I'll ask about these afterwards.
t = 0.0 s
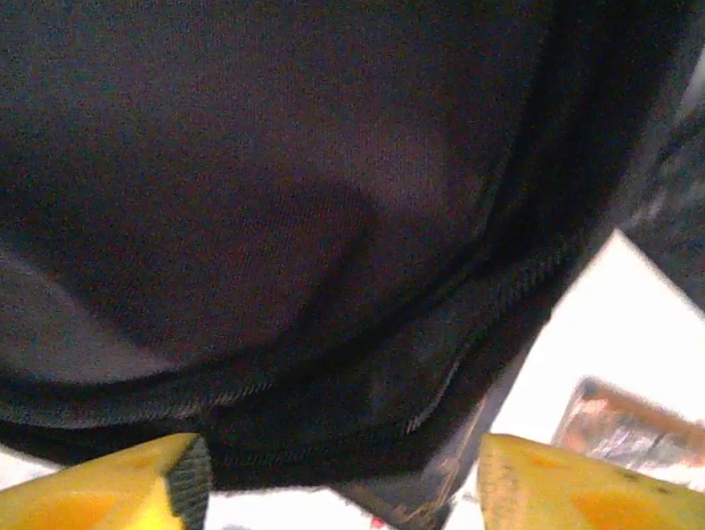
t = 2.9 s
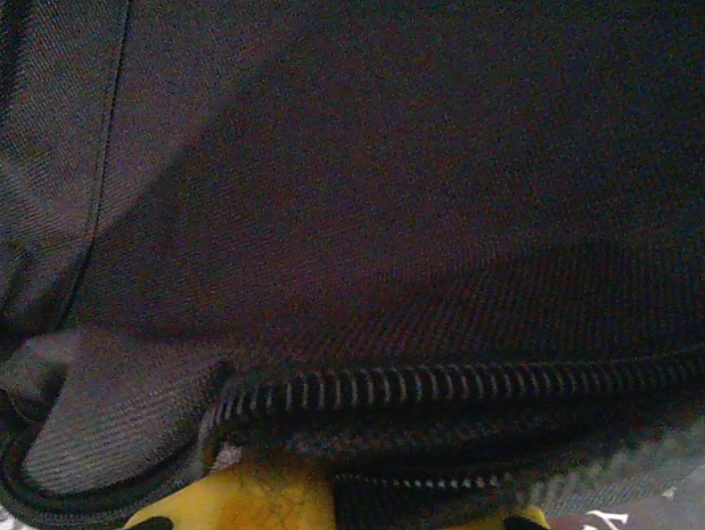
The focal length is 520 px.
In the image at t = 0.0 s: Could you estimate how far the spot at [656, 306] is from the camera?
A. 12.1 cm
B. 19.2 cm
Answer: B.
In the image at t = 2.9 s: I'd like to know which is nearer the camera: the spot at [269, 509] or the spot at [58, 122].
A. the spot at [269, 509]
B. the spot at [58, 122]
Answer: A.
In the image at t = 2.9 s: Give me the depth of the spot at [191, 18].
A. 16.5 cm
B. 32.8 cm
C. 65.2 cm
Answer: A.
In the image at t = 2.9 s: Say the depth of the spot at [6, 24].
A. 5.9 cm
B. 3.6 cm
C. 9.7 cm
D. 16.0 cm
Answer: D.
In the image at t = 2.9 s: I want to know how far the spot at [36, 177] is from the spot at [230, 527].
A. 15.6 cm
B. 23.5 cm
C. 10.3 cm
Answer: A.
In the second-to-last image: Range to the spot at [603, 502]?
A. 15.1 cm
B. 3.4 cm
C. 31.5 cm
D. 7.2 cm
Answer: D.
